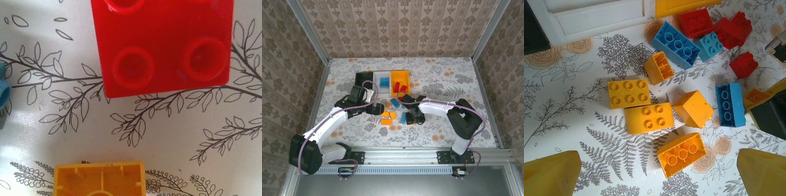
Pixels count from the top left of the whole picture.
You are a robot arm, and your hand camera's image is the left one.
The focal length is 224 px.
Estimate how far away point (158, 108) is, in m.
0.078
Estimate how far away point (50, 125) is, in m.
0.082
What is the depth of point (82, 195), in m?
0.083
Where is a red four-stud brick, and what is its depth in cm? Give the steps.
Location: (163, 39)
Edges: (98, 43), (230, 43)
Span in pixels = 230 − 98 = 132 px
Actual span ≈ 3.0 cm
Distance from the camera = focal length × actual span ÷ span in pixels = 224 × 3.0 ÷ 132 = 5.1 cm
